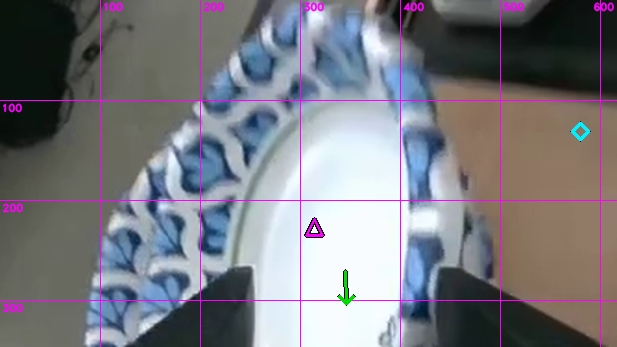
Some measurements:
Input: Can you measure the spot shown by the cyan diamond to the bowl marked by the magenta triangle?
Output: 116 millimeters
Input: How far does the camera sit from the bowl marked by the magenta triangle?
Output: 261 millimeters
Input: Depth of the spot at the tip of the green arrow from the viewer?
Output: 241 millimeters
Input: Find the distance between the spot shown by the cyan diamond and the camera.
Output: 245 millimeters
